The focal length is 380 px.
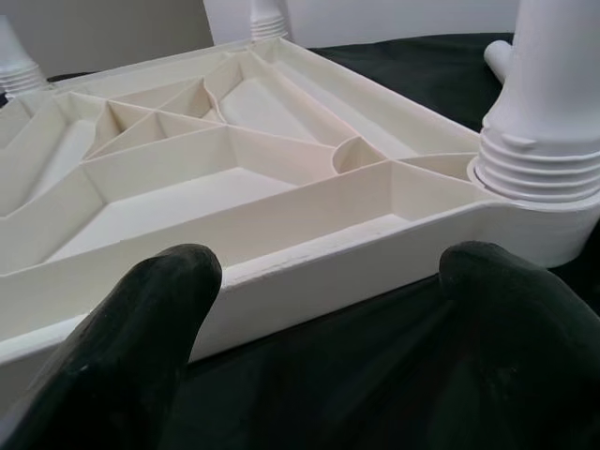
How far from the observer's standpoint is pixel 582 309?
6.5cm

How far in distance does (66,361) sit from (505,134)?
0.493ft

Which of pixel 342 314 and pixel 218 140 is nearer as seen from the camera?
pixel 342 314

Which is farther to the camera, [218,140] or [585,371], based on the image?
[218,140]

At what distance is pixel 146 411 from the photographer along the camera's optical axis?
0.062 meters

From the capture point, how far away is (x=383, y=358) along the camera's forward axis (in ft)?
0.446

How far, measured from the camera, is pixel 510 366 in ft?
0.230

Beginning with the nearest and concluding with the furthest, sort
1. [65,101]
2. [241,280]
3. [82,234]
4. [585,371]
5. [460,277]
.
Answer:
1. [585,371]
2. [460,277]
3. [241,280]
4. [82,234]
5. [65,101]

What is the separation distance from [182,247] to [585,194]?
14.0cm

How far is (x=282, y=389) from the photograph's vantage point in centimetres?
13.2

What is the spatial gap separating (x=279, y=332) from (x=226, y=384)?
2.7cm

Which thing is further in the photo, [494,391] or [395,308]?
[395,308]

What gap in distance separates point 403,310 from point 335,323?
2.7cm

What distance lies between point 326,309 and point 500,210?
76mm

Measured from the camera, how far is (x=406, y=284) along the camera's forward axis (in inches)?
6.14

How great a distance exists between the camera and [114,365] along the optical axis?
0.057 m

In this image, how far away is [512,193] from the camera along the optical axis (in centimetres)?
14.5

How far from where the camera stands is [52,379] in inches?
2.16

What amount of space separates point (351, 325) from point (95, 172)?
173mm

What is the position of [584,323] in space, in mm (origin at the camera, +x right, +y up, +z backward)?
(46, -17, -61)

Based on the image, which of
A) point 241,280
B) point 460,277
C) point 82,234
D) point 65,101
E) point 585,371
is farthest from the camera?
point 65,101

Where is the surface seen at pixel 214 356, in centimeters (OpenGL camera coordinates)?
(-3.3, -5.2, -14.5)

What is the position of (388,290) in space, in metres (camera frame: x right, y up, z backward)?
(0.036, -0.028, -0.155)
